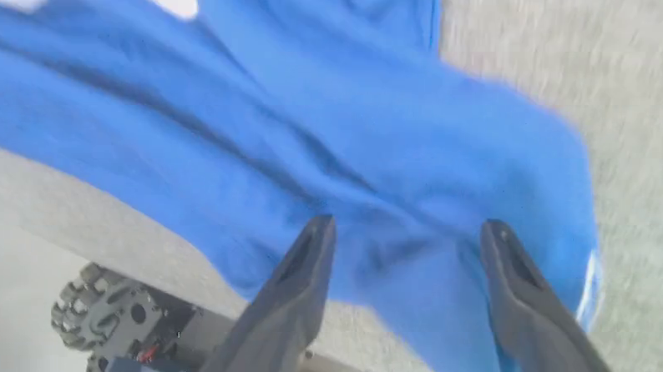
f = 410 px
camera to the spot at pixel (144, 99) distance pls
Say it as you would aloud. Fifteen centimetres.
In this picture, how far from the camera is the spot at pixel (351, 325)? Say it as you would aloud. Seventeen centimetres.
How far does the spot at pixel (96, 173) lie from the point of view of this shot? Say it as you would aloud. Seventeen centimetres.
